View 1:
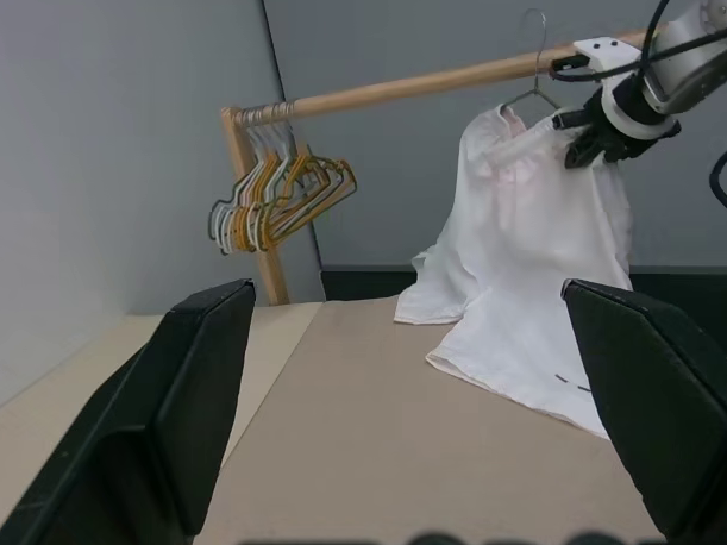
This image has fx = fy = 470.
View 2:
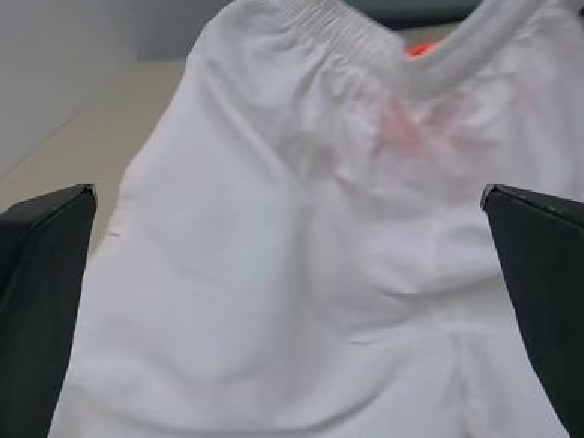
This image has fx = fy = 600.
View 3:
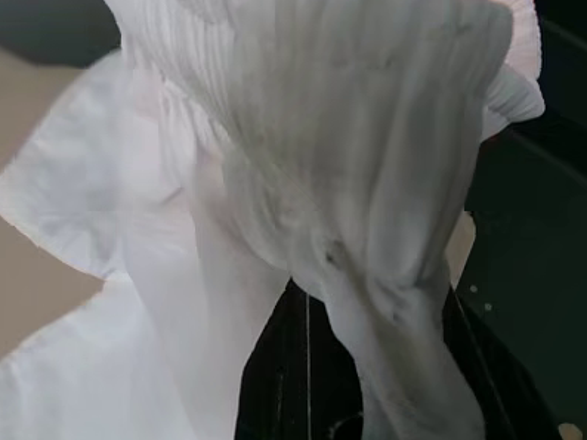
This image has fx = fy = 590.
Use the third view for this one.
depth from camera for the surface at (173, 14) 8.2 cm
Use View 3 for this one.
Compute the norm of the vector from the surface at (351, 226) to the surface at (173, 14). 4.0 cm
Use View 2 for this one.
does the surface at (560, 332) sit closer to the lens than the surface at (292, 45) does yes
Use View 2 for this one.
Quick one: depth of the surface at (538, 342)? 9.5 cm
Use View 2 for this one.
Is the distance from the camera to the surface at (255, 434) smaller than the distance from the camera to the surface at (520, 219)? no
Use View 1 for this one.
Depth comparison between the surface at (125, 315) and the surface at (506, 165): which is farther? the surface at (125, 315)
